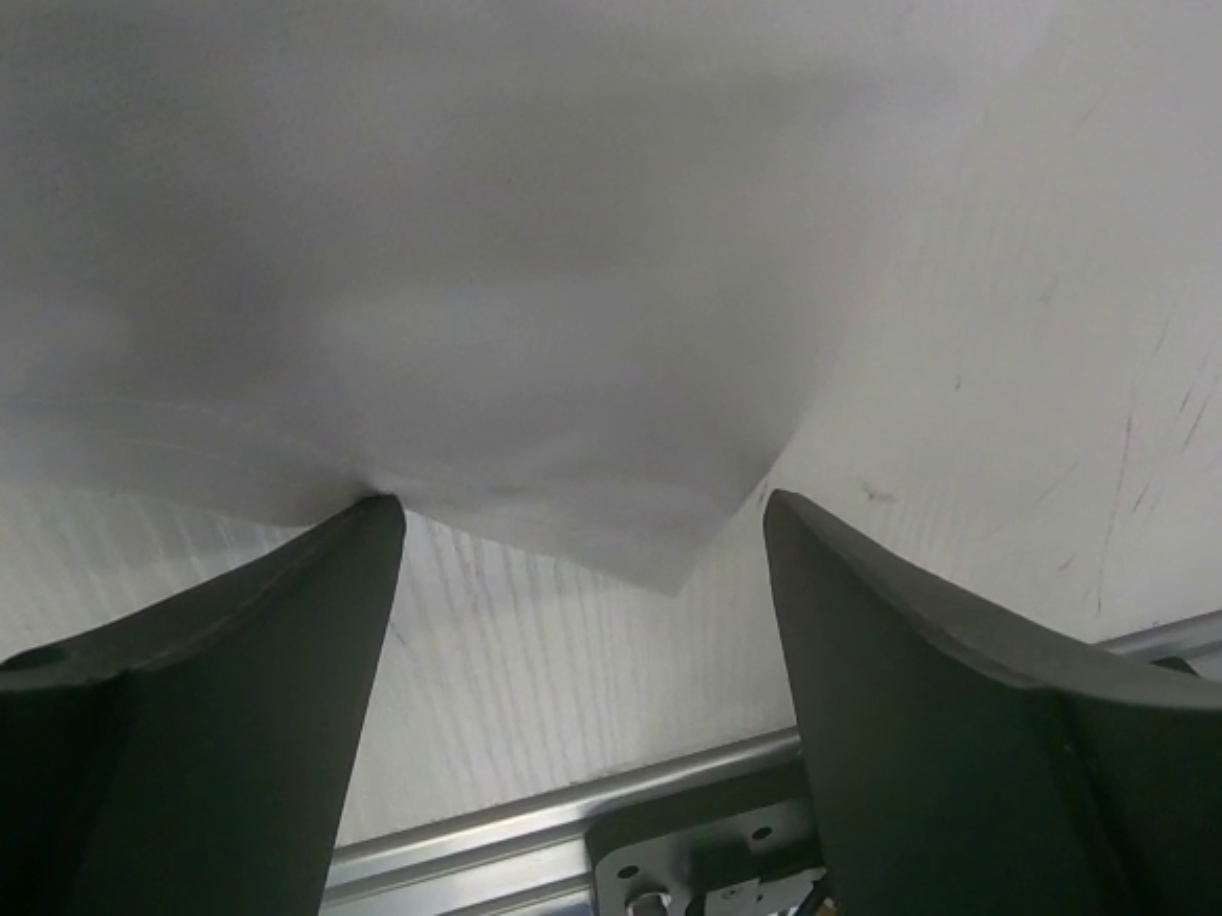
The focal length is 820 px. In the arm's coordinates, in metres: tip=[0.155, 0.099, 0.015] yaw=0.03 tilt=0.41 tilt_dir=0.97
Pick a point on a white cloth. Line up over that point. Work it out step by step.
White cloth: pixel (497, 219)
Going straight down, the gripper lands at: (560, 486)
Error right in the picture ≈ -0.009 m
Error up in the picture ≈ 0.054 m
Picture right, in the arm's axes = (cos(yaw), sin(yaw)) = (cos(0.03), sin(0.03)) = (1.000, 0.030)
Picture up, in the arm's axes = (-sin(yaw), cos(yaw)) = (-0.030, 1.000)
Move = error right · picture right + error up · picture up = -0.009 · (1.000, 0.030) + 0.054 · (-0.030, 1.000) = (-0.011, 0.054) m
New position = tip + move = (0.155, 0.099) + (-0.011, 0.054) = (0.144, 0.153) m
Length of the move = √((-0.011)² + 0.054²) = 0.055 m
Already lined up (within 0.02 m)? 0.055 ≥ 0.02, so no
